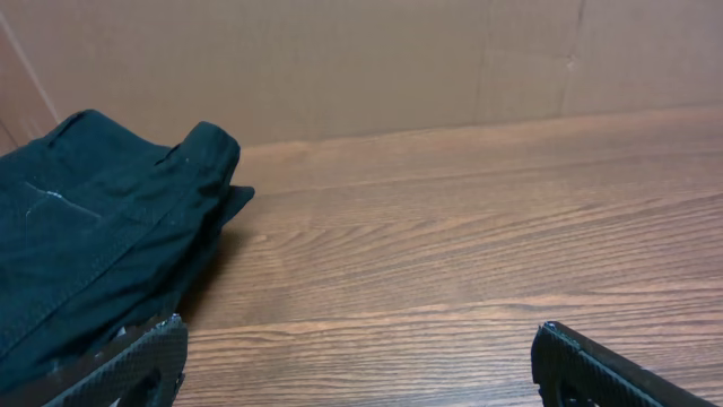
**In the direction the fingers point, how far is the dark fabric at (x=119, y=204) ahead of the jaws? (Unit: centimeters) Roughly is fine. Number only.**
18

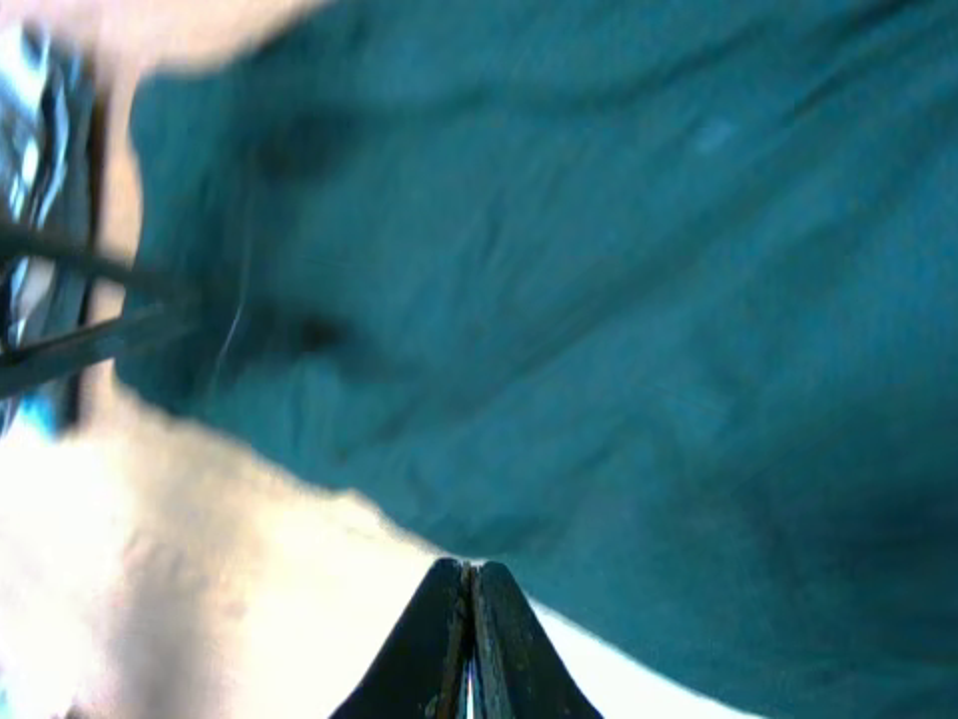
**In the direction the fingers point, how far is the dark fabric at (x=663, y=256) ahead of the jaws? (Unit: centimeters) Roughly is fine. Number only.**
16

